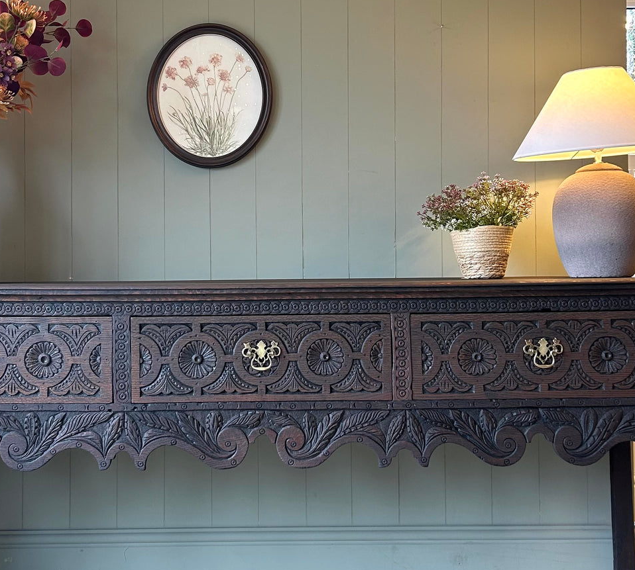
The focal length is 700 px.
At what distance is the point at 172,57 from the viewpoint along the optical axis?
84.5 inches

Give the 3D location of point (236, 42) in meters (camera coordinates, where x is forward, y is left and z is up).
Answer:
(2.16, 0.25, 0.74)

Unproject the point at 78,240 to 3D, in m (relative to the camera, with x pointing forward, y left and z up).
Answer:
(2.12, 0.74, 0.14)

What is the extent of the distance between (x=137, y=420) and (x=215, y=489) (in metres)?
0.57

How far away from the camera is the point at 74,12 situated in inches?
83.9

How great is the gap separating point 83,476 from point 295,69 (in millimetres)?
1409

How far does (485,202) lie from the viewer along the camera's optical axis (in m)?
1.93

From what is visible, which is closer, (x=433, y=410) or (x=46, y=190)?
(x=433, y=410)

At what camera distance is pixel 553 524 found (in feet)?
7.13

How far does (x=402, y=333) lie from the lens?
66.7 inches

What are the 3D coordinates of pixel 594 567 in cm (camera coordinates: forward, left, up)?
(216, -83, -85)

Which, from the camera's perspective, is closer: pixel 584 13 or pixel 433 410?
pixel 433 410

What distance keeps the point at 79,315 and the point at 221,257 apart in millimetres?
603

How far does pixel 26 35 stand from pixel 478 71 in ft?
4.39

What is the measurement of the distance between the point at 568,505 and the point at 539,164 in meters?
1.06

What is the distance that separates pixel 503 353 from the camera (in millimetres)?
1705

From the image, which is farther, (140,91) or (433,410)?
(140,91)

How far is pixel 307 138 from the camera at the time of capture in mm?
2186

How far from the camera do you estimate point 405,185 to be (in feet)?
7.24

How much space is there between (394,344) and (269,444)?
0.63m

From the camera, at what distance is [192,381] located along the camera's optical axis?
5.39 ft
